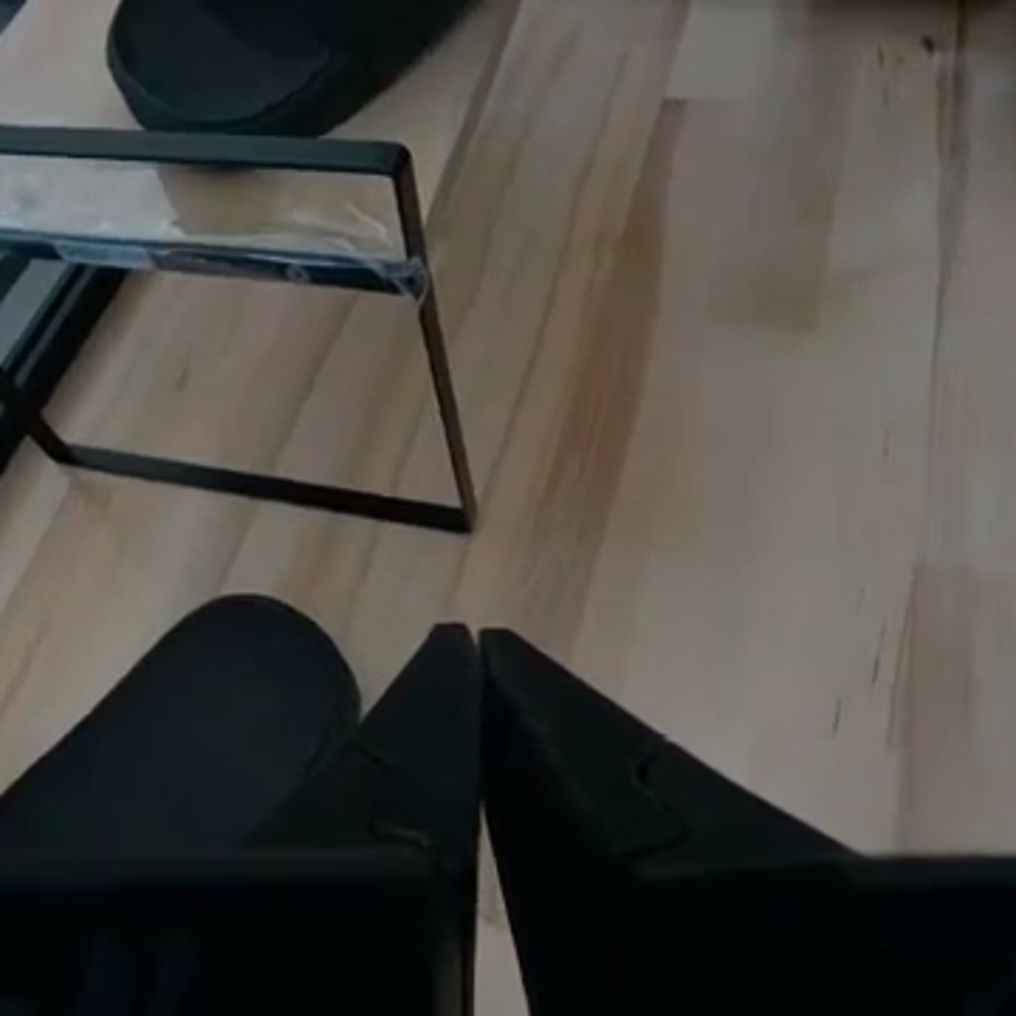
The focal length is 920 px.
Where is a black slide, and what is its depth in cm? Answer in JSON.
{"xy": [230, 66], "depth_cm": 26.4}
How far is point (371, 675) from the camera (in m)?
0.348
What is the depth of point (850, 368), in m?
0.383
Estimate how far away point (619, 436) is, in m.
0.385
